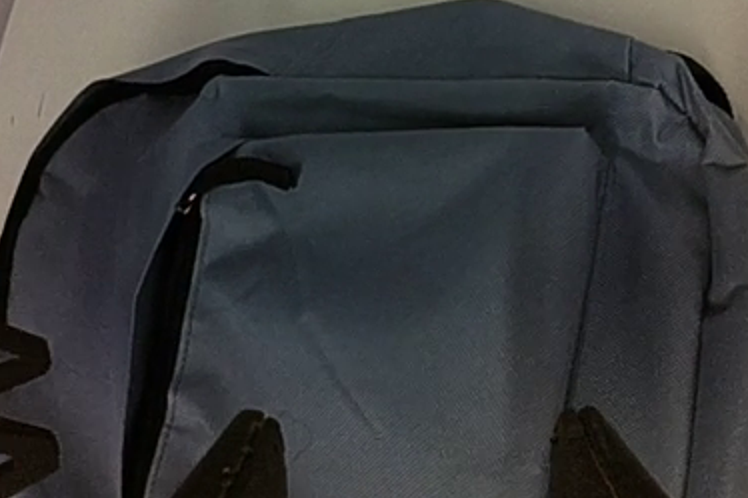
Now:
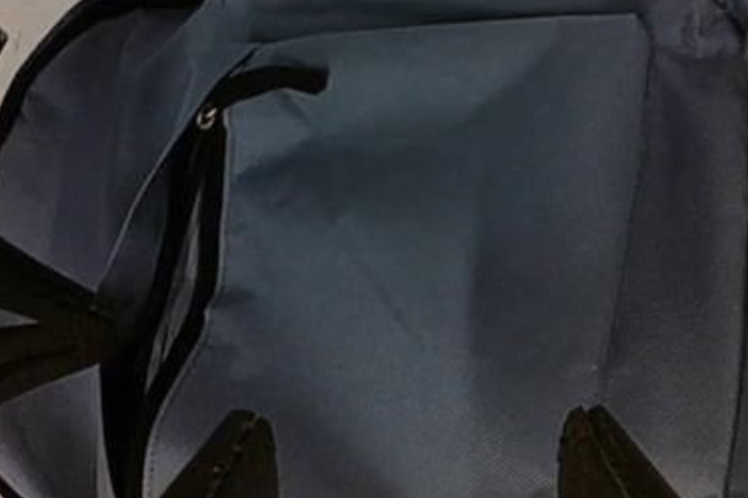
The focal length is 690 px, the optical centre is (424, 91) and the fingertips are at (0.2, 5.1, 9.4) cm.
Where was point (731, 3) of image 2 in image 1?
[690, 109]
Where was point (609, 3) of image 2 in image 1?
[568, 109]
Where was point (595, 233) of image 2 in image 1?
[543, 341]
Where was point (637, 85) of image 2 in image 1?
[586, 198]
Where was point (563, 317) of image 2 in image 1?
[513, 421]
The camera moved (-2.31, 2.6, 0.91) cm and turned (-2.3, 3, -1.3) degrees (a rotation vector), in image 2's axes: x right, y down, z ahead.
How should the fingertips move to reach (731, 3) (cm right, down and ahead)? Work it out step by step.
Match in image 1: (690, 109)
Lens distortion: too large to triangulate
Depth ≈ 20.4 cm
Right of the camera ≈ 9.8 cm
Down from the camera ≈ -2.8 cm
Offset = (right, down, depth) - fingertips = (9.8, -2.8, 20.4) - (0.2, 5.1, 9.4) = (9.6, -7.9, 11.0) cm
Between the fingers? no
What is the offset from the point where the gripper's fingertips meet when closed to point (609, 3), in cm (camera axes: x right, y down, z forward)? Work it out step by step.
Match in image 1: (568, 109)
Lens distortion: small
Without the rotation = (568, 109) rotated by (2.3, -3, 1.3) degrees = (531, 84)
Parallax in y = 84 - 3 = 81 px
Pixels from centre = 84 - 91 = -7 px
Depth = (focal length * move down - pixels from centre * move ahead) / parallax = (690 * 2.6 - (-7) * 0.91) / 81 = (1794 - (-6.37)) / 81 = 1800.37 / 81 = 22.2 cm
Right of the camera ≈ 6.1 cm
Down from the camera ≈ -2.9 cm
Offset = (right, down, depth) - fingertips = (6.1, -2.9, 22.2) - (0.2, 5.1, 9.4) = (5.9, -8.0, 12.8) cm
Between the fingers? no
